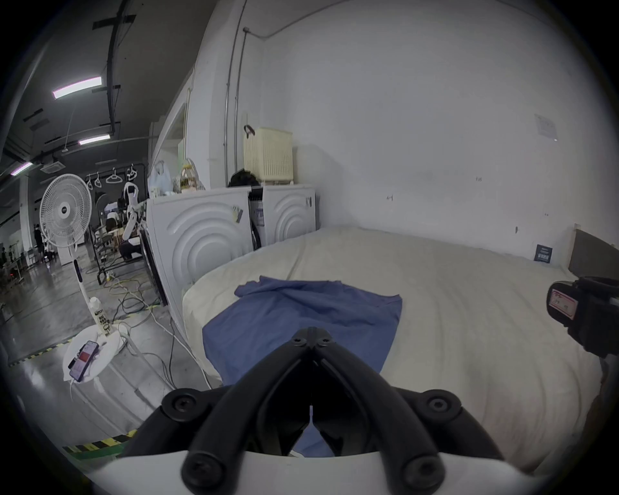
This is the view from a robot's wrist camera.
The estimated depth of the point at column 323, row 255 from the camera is 82 cm.
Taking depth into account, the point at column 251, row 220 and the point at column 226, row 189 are 31 cm apart.
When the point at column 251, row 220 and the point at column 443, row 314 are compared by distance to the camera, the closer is the point at column 443, row 314.
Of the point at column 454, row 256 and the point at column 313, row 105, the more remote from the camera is the point at column 313, row 105.
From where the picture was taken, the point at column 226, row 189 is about 85 cm away.
